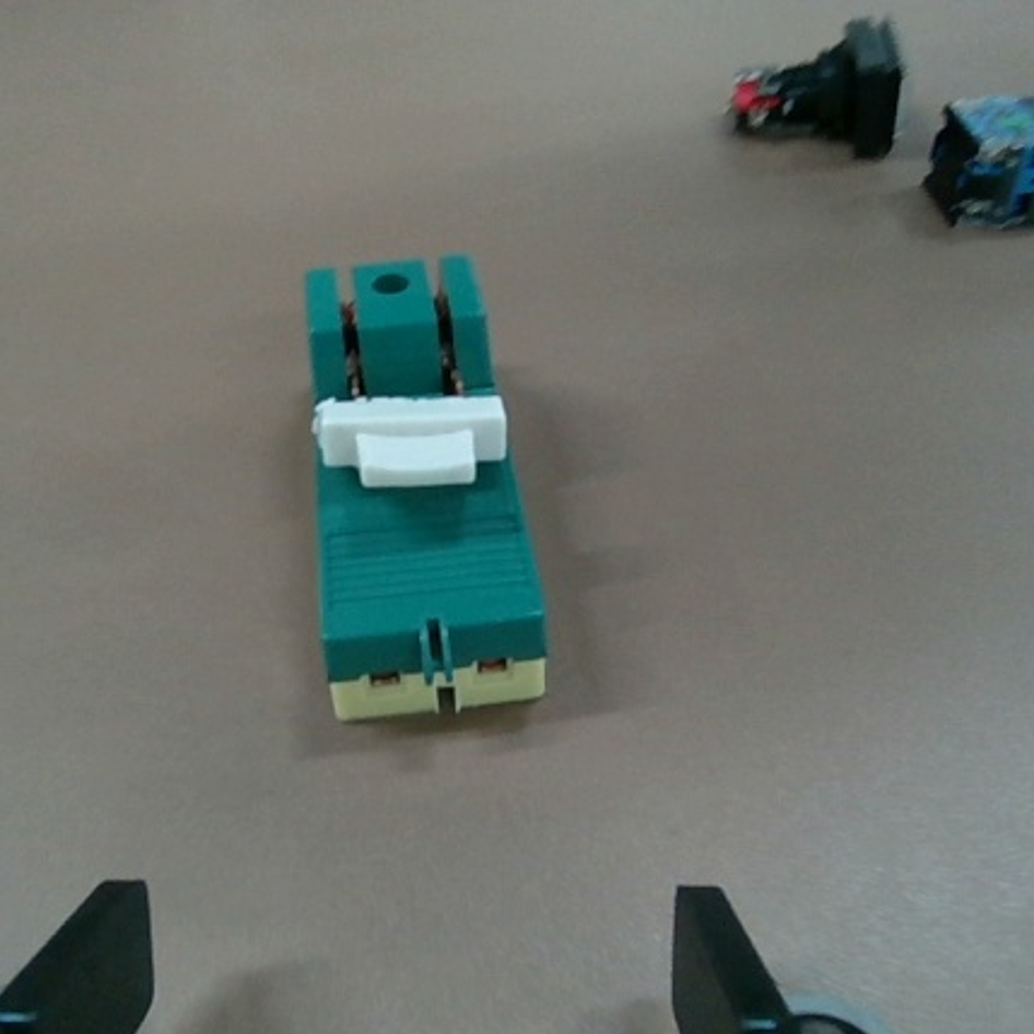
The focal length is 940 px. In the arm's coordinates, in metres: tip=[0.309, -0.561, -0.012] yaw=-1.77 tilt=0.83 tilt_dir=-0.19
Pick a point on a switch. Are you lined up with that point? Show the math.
Switch: at (415, 507)
Going straight down, the gripper lands at: (411, 942)
Offset right in the picture: about 0.000 m
Offset up in the picture: about 0.079 m
Picture right, in the arm's axes = (cos(yaw), sin(yaw)) = (cos(-1.77), sin(-1.77)) = (-0.198, -0.980)
Picture up, in the arm's axes = (-sin(yaw), cos(yaw)) = (0.980, -0.198)
Move = offset right * picture right + offset up * picture up = 0.000 * (-0.198, -0.980) + 0.079 * (0.980, -0.198) = (0.077, -0.016) m
New position = tip + move = (0.309, -0.561) + (0.077, -0.016) = (0.386, -0.577) m
Distance to move = sqrt(0.077^2 + (-0.016)^2) = 0.079 m
Lined up (within 0.02 m)? 0.079 >= 0.02, so no
